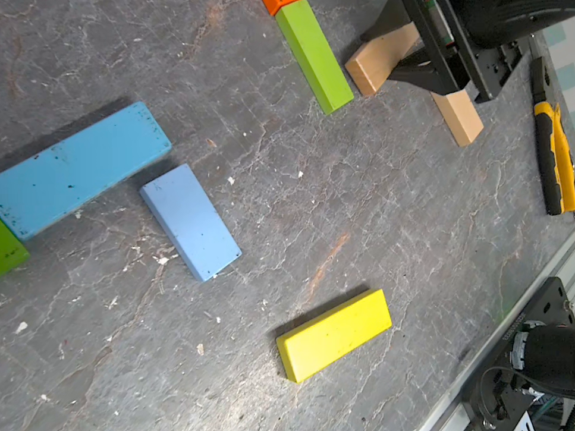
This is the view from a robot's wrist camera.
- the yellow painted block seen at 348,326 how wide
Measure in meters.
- 0.031 m
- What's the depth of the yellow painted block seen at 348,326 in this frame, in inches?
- 11.1 in
